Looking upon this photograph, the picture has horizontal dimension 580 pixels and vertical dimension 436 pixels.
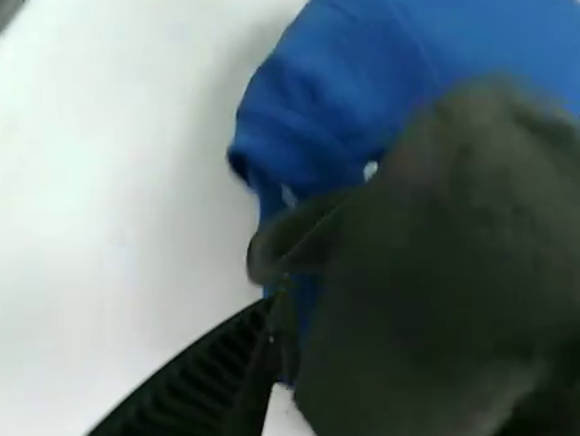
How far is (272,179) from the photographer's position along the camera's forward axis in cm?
23.0

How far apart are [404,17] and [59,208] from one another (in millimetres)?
207

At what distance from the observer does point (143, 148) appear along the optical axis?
12.22 inches

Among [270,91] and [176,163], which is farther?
[176,163]

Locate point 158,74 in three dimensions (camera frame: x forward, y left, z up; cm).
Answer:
(31.4, 7.0, 7.6)

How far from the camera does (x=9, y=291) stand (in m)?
0.316

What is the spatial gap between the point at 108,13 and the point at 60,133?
71 millimetres

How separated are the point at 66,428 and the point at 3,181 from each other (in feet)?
0.447

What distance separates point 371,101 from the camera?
8.18 inches

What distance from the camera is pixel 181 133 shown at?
306 millimetres

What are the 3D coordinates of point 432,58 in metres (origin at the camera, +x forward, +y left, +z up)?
(0.204, -0.051, 0.057)

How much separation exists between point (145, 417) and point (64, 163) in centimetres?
25.6

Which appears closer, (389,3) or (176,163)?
(389,3)

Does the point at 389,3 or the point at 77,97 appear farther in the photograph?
the point at 77,97

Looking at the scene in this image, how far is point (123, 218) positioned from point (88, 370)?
0.078 m

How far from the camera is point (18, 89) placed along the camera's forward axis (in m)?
0.331

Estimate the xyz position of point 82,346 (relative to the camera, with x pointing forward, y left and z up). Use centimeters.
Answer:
(30.0, 10.5, -6.5)

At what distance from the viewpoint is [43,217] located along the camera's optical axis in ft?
1.042

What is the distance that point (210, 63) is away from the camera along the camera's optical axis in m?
0.309

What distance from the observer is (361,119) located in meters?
0.208

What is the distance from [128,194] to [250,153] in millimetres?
106
